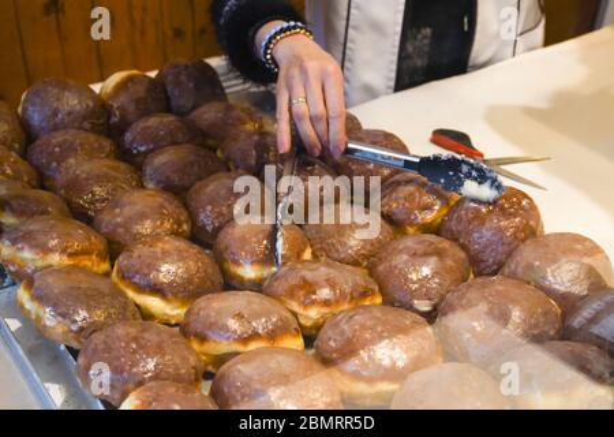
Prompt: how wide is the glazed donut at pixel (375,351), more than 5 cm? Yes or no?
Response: yes

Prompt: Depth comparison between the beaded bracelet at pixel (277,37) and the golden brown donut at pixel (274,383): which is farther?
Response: the beaded bracelet

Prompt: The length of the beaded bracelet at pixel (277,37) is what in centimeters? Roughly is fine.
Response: 6 cm

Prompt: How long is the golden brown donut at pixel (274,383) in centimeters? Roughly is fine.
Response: 9 cm

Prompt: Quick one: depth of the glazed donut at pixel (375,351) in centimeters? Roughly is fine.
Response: 92 cm

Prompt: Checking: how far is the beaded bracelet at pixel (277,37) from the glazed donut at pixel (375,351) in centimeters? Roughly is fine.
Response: 42 cm

